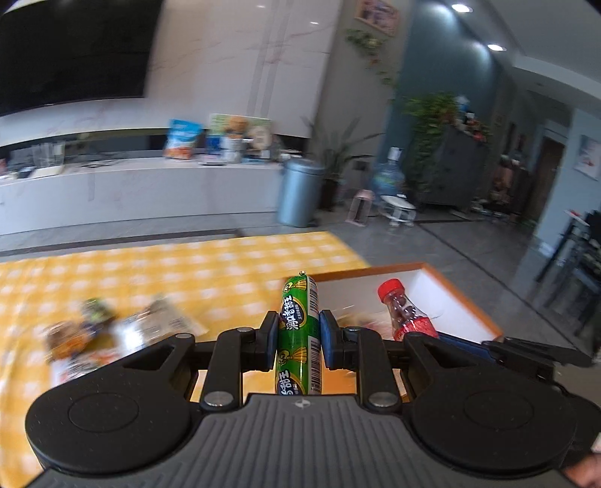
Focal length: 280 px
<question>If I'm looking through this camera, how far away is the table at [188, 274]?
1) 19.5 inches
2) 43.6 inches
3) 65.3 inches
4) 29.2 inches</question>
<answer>1)</answer>
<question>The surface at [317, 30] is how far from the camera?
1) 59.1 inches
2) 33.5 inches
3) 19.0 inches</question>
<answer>1)</answer>
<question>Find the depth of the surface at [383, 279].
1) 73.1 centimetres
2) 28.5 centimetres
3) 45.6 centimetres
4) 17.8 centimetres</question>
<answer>3)</answer>
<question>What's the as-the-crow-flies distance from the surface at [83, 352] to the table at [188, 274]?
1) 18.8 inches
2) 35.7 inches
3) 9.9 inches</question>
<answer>3)</answer>
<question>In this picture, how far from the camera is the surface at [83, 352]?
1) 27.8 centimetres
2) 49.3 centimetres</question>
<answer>1)</answer>
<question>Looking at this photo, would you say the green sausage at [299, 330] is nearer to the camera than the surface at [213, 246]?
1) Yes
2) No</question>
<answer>1)</answer>
